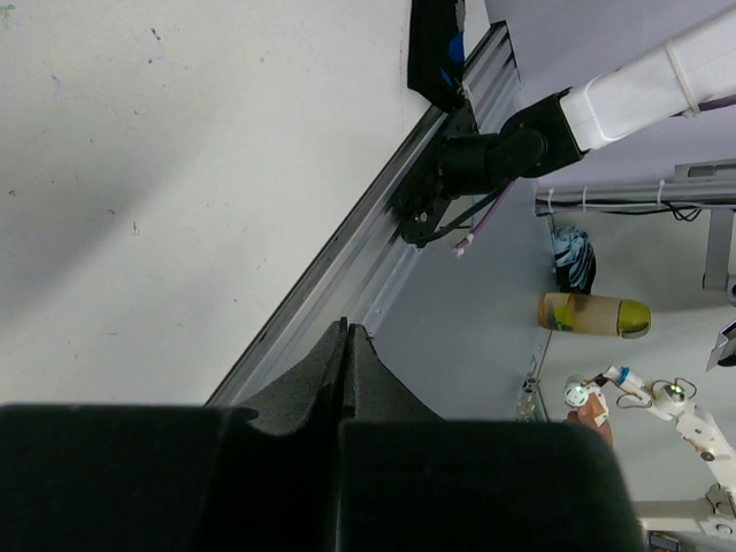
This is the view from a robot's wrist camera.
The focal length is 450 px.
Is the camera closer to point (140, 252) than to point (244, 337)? Yes.
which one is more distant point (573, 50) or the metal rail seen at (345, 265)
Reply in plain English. Point (573, 50) is farther.
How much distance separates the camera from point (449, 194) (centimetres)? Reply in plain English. I'd estimate 48.7 centimetres.
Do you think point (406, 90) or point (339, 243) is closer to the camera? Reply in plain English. Point (339, 243) is nearer.
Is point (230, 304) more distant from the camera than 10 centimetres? Yes.
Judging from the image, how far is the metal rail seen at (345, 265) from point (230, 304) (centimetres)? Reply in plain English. 11.8 centimetres
